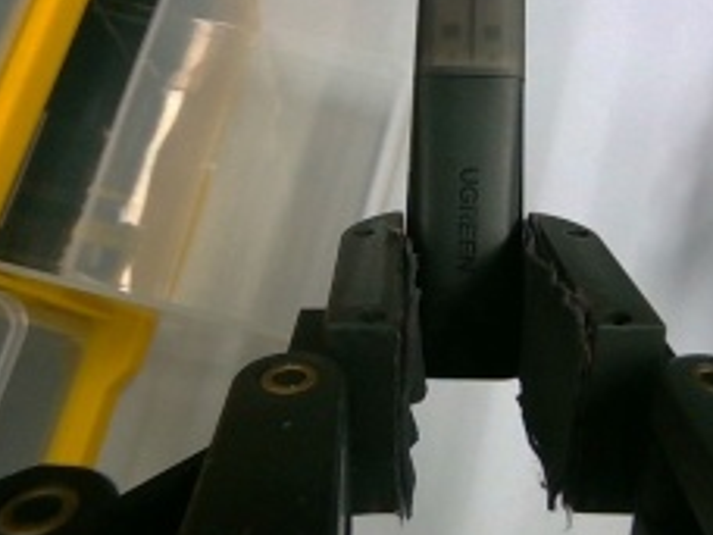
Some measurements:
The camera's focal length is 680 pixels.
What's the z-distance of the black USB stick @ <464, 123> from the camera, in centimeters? 9.0 centimeters, roughly.
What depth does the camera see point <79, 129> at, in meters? 0.258 meters.
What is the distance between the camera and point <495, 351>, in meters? Maybe 0.090 meters.
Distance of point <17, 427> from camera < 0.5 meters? yes
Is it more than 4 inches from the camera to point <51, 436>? yes
